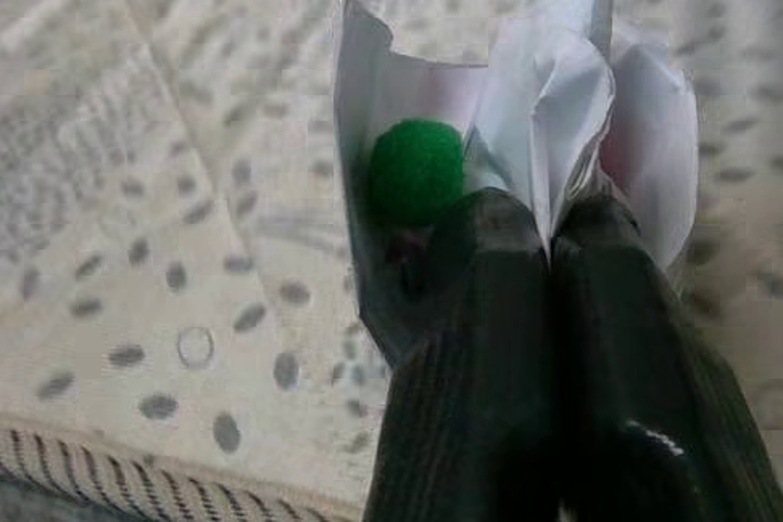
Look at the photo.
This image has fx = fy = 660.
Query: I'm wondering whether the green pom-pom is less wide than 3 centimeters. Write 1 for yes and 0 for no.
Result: 1
